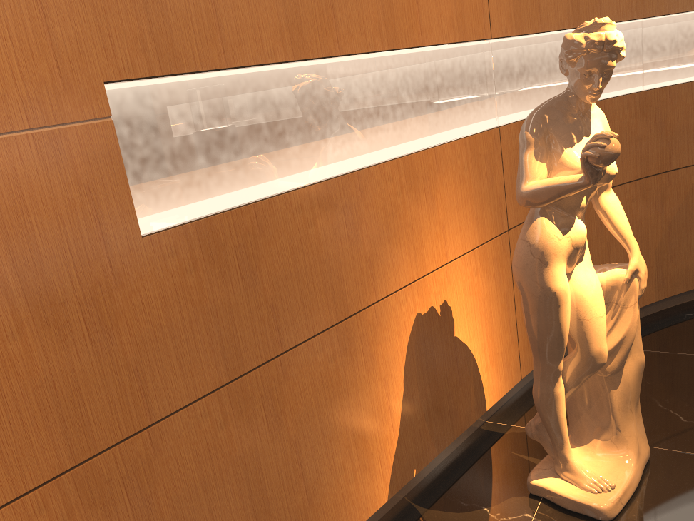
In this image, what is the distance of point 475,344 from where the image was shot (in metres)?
3.02

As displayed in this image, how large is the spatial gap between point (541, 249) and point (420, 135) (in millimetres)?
699

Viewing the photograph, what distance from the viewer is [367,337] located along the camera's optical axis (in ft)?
7.95

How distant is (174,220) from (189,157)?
185mm

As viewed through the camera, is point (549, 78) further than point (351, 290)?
Yes

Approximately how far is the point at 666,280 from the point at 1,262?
3923mm

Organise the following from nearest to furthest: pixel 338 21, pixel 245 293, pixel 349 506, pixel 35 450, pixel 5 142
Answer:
pixel 5 142, pixel 35 450, pixel 245 293, pixel 338 21, pixel 349 506

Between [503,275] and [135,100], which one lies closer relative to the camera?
[135,100]

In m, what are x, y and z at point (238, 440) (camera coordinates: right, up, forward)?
(-0.34, -0.57, 1.99)

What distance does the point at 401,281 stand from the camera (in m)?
2.56

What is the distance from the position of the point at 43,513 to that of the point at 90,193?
800 millimetres

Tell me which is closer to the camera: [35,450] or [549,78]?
[35,450]

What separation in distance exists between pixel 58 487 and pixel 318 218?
3.70 feet

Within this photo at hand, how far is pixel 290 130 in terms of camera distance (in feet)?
6.79

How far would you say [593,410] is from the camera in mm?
2697

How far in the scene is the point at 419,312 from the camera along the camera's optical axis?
8.73 feet

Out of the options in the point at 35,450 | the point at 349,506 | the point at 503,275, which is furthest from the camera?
the point at 503,275

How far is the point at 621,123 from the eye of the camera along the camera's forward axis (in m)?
3.71

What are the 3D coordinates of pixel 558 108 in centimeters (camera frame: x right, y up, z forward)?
(74, 53, 223)

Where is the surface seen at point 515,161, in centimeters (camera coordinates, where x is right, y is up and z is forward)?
(84, 49, 318)

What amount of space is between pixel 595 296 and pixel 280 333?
3.95 feet

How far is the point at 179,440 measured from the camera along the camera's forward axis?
183 cm

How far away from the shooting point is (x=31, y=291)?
4.91 ft
